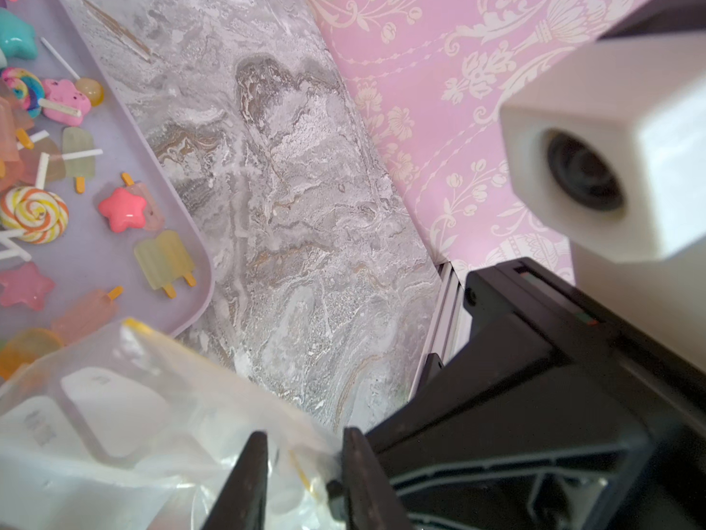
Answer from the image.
**Need depth of the lilac tray located at <88, 260> from the camera. In m, please.**
0.169 m.

**Tell me whether the lilac tray located at <88, 260> is above or below the gripper axis in the wrist view, and how far. In m, please.**
Up: 0.012 m.

**Sideways adjustment for the lilac tray located at <88, 260> in m?**
Left: 0.114 m.

